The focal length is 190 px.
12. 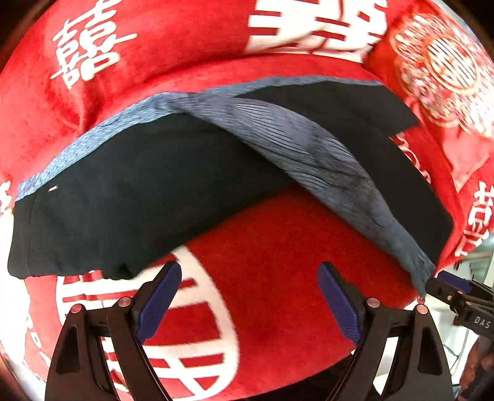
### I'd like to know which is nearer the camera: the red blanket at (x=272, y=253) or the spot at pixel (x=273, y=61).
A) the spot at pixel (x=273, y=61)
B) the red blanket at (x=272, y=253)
B) the red blanket at (x=272, y=253)

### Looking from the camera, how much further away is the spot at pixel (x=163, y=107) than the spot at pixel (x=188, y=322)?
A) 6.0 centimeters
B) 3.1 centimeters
A) 6.0 centimeters

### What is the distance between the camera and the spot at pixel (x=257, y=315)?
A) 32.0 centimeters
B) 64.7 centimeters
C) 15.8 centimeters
C) 15.8 centimeters

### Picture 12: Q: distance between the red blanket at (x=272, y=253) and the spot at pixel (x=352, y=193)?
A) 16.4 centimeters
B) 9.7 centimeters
B) 9.7 centimeters

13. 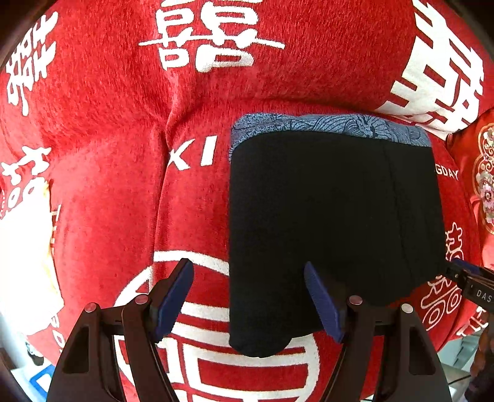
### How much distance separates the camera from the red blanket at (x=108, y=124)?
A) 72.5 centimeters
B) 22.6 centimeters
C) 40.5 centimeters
B) 22.6 centimeters

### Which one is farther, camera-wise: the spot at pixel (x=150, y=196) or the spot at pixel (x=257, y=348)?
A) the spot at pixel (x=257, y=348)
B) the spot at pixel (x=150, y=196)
B) the spot at pixel (x=150, y=196)

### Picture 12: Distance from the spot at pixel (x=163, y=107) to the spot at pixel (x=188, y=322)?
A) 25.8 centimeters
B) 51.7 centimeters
A) 25.8 centimeters

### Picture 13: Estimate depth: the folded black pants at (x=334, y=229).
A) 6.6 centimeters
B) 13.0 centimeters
B) 13.0 centimeters

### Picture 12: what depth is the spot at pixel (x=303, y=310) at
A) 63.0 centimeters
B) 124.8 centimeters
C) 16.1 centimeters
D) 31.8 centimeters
C) 16.1 centimeters

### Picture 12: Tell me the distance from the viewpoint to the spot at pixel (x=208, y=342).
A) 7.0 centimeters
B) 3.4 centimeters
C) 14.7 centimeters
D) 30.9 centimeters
C) 14.7 centimeters

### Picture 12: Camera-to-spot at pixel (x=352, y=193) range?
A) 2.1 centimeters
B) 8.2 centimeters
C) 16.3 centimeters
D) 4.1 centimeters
C) 16.3 centimeters

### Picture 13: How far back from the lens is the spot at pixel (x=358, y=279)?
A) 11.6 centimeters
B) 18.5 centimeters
A) 11.6 centimeters

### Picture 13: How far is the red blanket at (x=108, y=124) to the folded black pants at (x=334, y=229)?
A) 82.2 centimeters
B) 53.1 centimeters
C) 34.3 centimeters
C) 34.3 centimeters

